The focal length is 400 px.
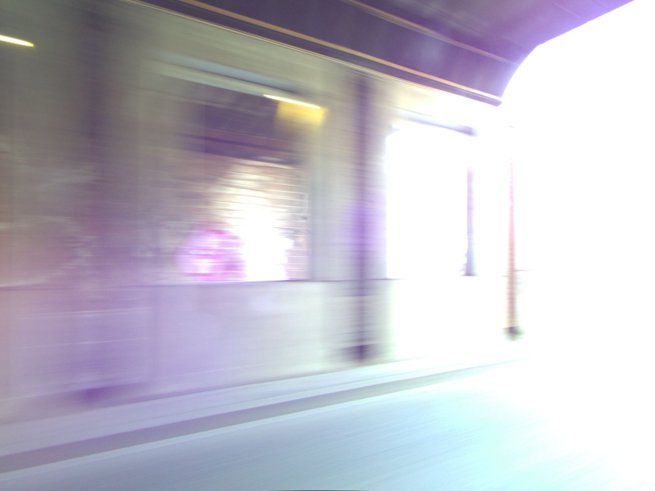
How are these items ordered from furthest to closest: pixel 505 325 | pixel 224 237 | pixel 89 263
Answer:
pixel 224 237
pixel 505 325
pixel 89 263

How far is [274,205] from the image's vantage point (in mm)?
11607

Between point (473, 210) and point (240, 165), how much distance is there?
6.67m

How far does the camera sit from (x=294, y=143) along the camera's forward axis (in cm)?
541

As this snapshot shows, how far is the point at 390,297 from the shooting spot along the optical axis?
559 cm

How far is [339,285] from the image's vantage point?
5390 millimetres

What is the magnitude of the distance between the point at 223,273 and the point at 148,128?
711 cm

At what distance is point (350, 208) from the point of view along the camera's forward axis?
17.7 feet

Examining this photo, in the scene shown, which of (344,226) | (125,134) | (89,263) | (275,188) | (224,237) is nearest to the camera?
(89,263)

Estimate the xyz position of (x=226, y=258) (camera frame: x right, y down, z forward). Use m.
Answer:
(-2.71, 0.33, 10.84)

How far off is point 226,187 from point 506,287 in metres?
7.30

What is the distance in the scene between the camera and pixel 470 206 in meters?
6.80

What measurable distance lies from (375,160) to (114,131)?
3240 millimetres

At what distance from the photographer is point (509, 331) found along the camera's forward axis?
7254 millimetres

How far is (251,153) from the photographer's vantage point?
36.7ft

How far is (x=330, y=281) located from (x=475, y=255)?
2.90m

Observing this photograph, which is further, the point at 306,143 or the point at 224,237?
the point at 224,237

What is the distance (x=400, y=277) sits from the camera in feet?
18.8

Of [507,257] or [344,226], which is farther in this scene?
[507,257]

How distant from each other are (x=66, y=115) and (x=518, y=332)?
7204mm

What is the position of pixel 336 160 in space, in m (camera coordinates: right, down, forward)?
(0.12, -1.05, 5.16)

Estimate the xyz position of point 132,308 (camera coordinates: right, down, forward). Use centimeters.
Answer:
(-190, 59, 389)

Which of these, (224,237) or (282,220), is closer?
(224,237)
